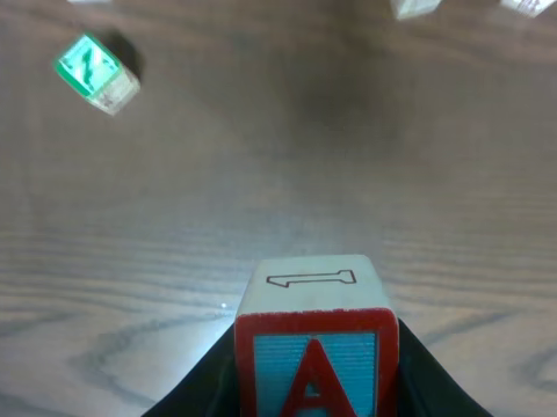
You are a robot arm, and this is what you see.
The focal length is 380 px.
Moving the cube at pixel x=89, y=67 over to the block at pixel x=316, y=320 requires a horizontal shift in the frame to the right.
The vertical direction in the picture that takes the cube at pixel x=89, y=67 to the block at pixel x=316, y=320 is down.
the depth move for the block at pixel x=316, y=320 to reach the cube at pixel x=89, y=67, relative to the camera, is farther
